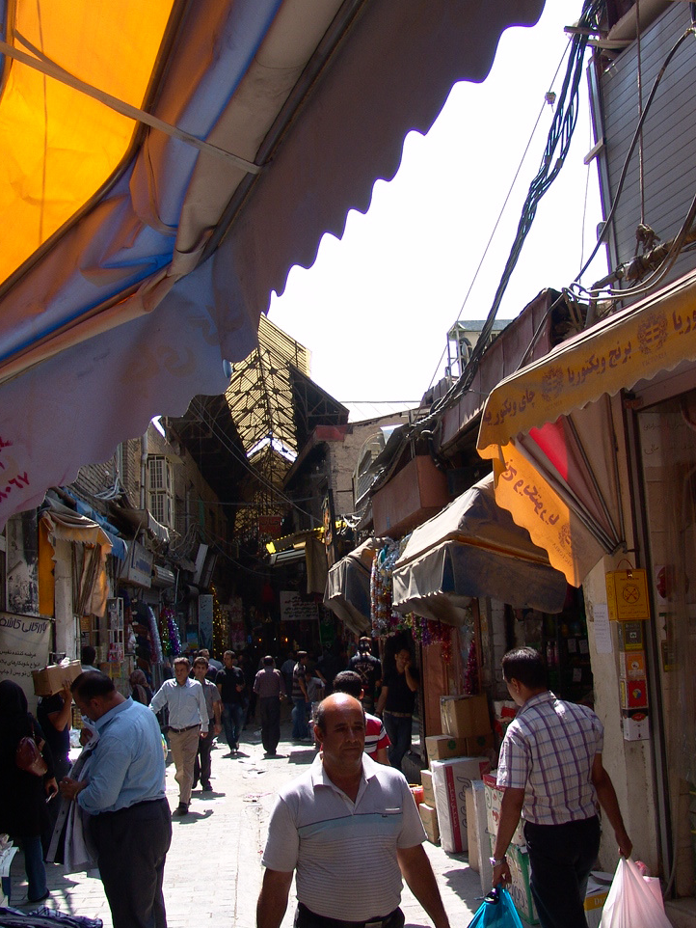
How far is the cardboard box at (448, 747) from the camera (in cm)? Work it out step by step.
Edge pixels: (425, 749), (465, 744)
Physical span ≈ 37.6 cm
Span in the image = √((465 - 425)² + (749 - 744)²) = 40 px
Focal length ≈ 930 px
Distance = focal length · physical span / span in the image = 930 · 37.6 / 40 = 874.2 cm
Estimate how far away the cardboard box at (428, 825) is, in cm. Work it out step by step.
Edge pixels: (424, 802), (436, 844)
Physical span ≈ 42.2 cm
Span in the image = √((436 - 424)² + (844 - 802)²) = 44 px
Distance = focal length · physical span / span in the image = 930 · 42.2 / 44 = 892.0 cm
